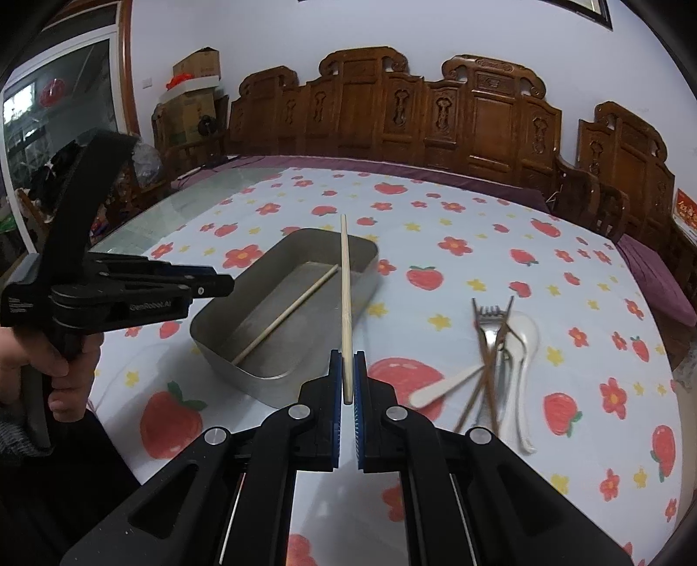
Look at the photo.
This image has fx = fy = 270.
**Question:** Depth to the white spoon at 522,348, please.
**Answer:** 22.8 cm

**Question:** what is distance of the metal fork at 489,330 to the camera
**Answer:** 25.3 cm

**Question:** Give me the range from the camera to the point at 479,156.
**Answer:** 102.8 cm

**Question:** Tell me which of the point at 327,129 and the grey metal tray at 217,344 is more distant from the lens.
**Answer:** the point at 327,129

